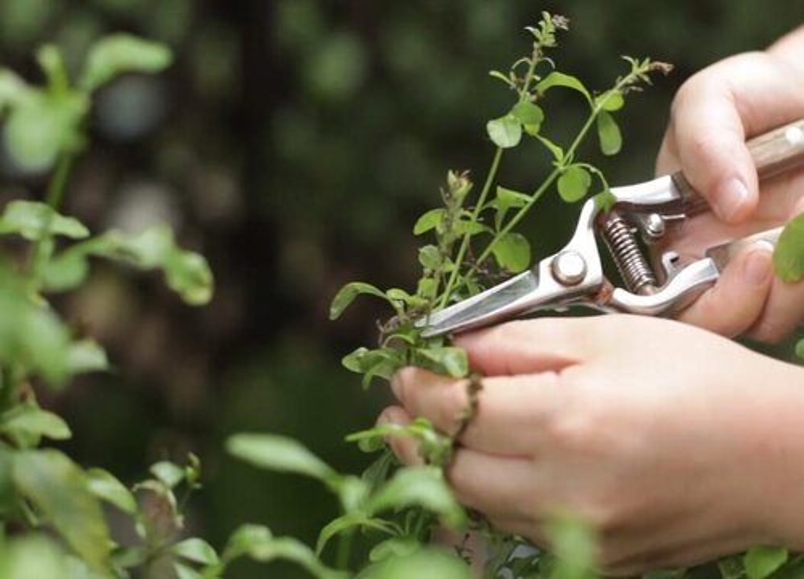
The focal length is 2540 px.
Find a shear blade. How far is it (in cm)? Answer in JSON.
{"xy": [484, 307], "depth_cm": 79.7}
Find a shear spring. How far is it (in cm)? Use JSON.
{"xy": [627, 254], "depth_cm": 85.9}
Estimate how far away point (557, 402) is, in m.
0.774
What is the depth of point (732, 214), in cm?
90.4
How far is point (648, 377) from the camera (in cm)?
77.2
